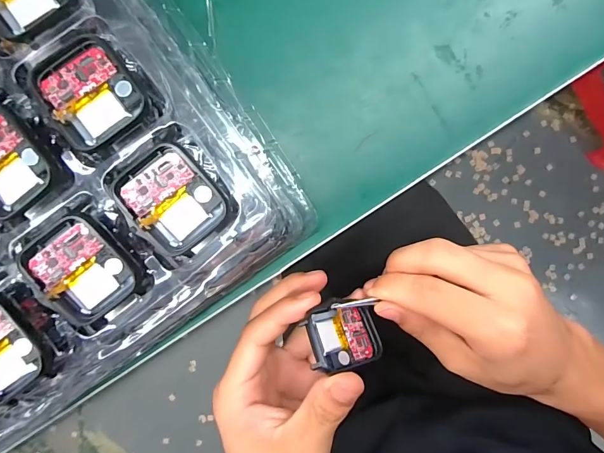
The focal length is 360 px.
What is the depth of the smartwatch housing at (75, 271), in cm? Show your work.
Endpoints: (53, 228), (114, 308)
Actual size ≈ 4.4 cm
Size in pixels = √((114 - 53)² + (308 - 228)²) = 101 px
Distance = focal length · actual size / size in pixels = 360 · 4.4 / 101 = 15.7 cm
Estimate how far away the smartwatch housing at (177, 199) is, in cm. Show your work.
Endpoints: (138, 166), (202, 239)
Actual size ≈ 4.3 cm
Size in pixels = √((202 - 138)² + (239 - 166)²) = 97 px
Distance = focal length · actual size / size in pixels = 360 · 4.3 / 97 = 16.0 cm
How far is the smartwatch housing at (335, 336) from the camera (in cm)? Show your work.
Endpoints: (297, 324), (374, 325)
Actual size ≈ 4.4 cm
Size in pixels = √((374 - 297)² + (325 - 324)²) = 77 px
Distance = focal length · actual size / size in pixels = 360 · 4.4 / 77 = 20.6 cm
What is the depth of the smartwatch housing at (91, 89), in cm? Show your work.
Endpoints: (65, 54), (119, 132)
Actual size ≈ 4.1 cm
Size in pixels = √((119 - 65)² + (132 - 54)²) = 95 px
Distance = focal length · actual size / size in pixels = 360 · 4.1 / 95 = 15.5 cm
